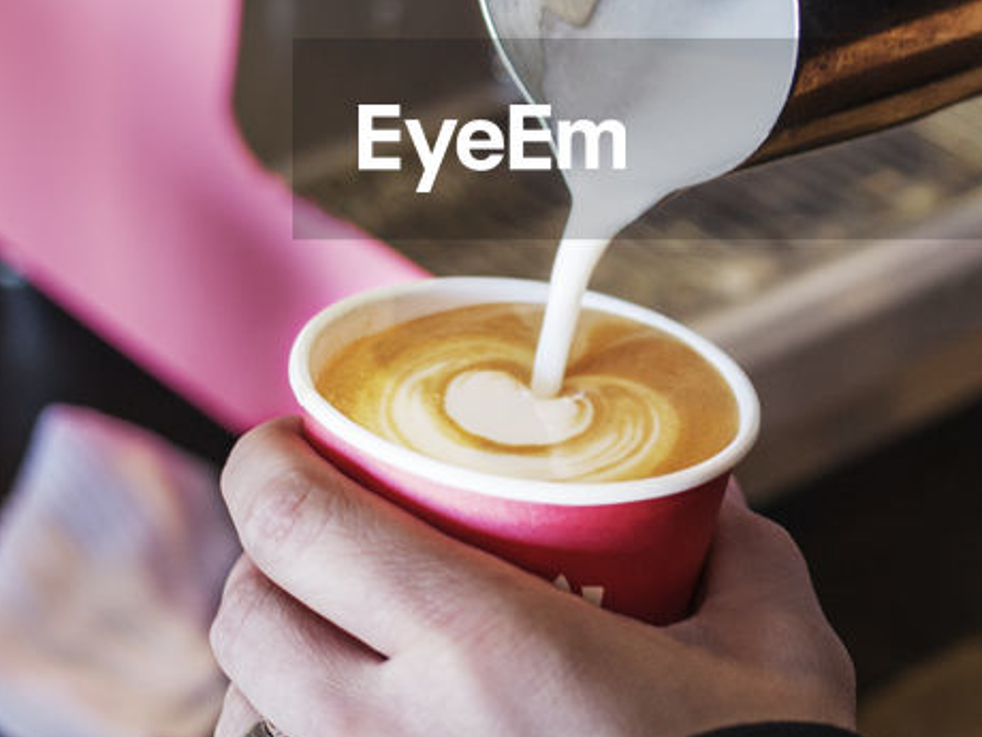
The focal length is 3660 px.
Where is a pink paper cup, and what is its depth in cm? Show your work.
Position in the image: (536, 513)
Edges: (295, 345), (705, 552)
Size in the image = √((705 - 295)² + (552 - 345)²) = 459 px
True size ≈ 8.7 cm
Distance = focal length · true size / size in the image = 3660 · 8.7 / 459 = 69.4 cm
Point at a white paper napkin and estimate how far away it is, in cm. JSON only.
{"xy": [97, 603], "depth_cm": 99.7}
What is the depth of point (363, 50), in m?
1.10
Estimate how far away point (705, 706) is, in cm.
65.5
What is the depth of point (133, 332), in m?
1.14
